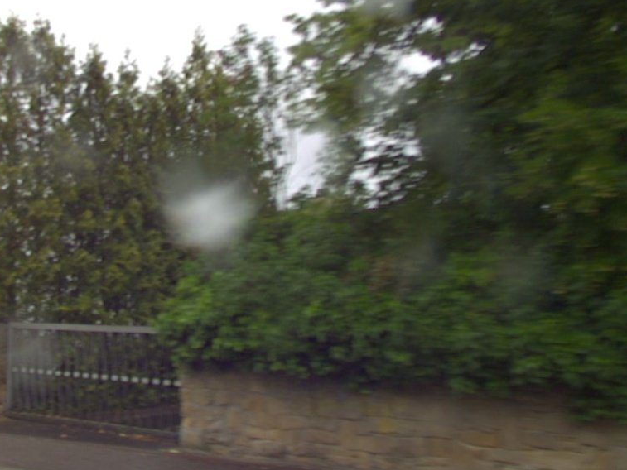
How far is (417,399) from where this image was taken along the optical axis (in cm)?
697

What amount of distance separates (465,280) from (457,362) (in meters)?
0.60

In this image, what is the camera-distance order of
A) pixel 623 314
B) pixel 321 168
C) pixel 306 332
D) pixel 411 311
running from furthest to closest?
pixel 321 168
pixel 306 332
pixel 411 311
pixel 623 314

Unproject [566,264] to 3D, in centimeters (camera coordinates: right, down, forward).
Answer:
(175, 22, 655)

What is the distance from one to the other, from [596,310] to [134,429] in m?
4.89

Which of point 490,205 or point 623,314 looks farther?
point 490,205

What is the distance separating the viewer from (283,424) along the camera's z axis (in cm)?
755

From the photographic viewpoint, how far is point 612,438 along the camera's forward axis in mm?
6379

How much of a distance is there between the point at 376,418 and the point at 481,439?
831mm

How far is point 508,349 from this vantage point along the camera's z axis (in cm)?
638

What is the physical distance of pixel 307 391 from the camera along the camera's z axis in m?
7.47

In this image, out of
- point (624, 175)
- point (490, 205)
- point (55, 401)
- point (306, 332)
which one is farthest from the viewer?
point (55, 401)

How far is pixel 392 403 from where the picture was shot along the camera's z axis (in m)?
7.13

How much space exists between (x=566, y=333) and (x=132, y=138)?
8.18m

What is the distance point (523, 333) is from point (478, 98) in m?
1.69

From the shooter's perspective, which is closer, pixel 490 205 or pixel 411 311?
pixel 411 311

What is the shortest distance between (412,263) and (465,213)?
733 mm

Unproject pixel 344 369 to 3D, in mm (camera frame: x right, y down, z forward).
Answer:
(236, 1089, 7085)

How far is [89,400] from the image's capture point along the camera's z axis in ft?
35.2

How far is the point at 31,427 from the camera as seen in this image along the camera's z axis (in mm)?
9199

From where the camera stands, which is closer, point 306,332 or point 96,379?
point 306,332

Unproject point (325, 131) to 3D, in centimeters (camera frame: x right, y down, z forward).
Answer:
(8, -100, 861)

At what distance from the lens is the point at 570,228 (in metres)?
6.64
